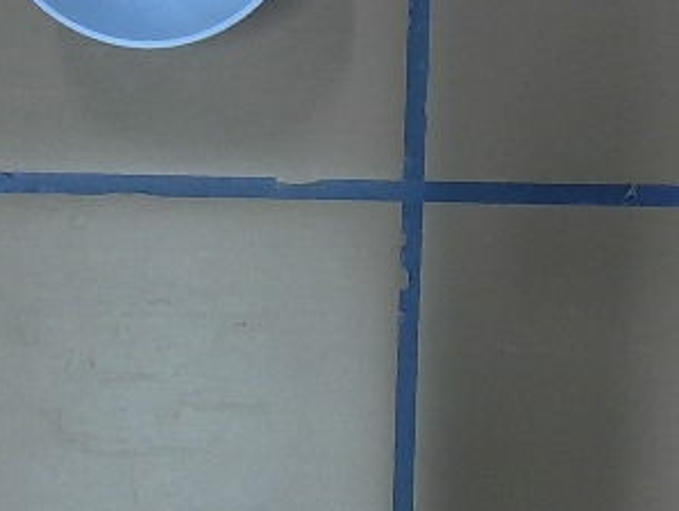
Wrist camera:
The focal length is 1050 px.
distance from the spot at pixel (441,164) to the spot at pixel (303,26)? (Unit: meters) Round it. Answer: 0.09 m
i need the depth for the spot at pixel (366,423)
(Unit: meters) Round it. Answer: 0.51 m
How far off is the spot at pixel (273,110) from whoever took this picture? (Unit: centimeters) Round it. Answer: 50 cm
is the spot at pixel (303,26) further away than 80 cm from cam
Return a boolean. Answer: false
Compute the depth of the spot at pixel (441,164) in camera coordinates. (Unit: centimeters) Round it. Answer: 50 cm
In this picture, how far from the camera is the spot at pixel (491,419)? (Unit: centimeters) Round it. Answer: 51 cm
